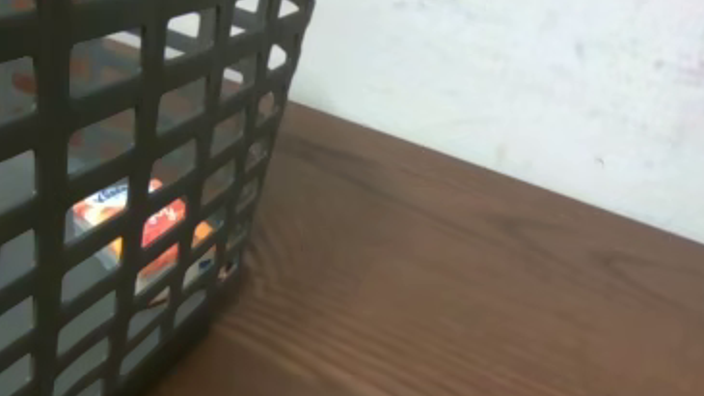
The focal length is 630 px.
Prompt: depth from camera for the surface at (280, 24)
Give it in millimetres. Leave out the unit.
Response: 222

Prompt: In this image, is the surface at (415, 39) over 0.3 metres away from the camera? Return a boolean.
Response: true

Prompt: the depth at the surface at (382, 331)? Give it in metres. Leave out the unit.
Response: 0.376

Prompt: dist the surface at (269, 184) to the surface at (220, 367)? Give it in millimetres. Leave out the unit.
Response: 203

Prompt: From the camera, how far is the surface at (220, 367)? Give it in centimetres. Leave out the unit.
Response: 32.4

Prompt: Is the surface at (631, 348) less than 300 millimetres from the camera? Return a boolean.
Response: false

